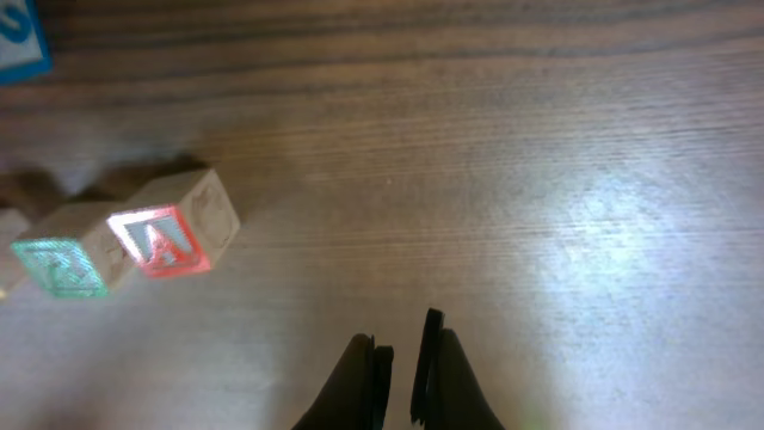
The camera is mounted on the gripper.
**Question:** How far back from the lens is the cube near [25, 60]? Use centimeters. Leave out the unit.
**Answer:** 13.0

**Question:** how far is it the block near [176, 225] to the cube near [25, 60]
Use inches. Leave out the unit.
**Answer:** 2.9

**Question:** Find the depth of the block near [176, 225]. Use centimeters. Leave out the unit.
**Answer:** 14.1

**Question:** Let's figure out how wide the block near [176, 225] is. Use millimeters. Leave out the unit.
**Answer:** 43

